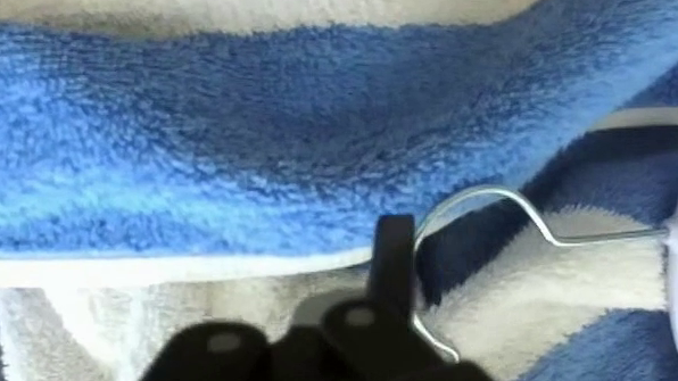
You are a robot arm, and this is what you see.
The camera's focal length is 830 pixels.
Q1. need distance the surface at column 298, row 85 to the surface at column 443, row 119
Give it in mm.
A1. 37 millimeters

Q2. The surface at column 405, row 353 closer than the surface at column 89, row 47?
A2. yep

Q3. From the viewpoint of this shot, is the surface at column 341, row 326 under 50 millimeters away?
A3. nope

Q4. At what distance from the camera does the surface at column 443, row 119 appear? Give it in mm.
A4. 208 millimeters

Q5. Roughly how far is the surface at column 534, row 9 from the surface at column 405, row 353 in the actual scene? Give it in mm.
A5. 142 millimeters

Q6. how far away is the surface at column 298, row 85 from the camera in this shot
Give it in mm.
A6. 208 millimeters

Q7. If I'm looking through this camera, how far away is the surface at column 123, row 6? Give it in mm.
A7. 203 millimeters

Q8. How far off is the surface at column 341, row 326 from the surface at column 123, row 6? Give it in mm.
A8. 116 millimeters

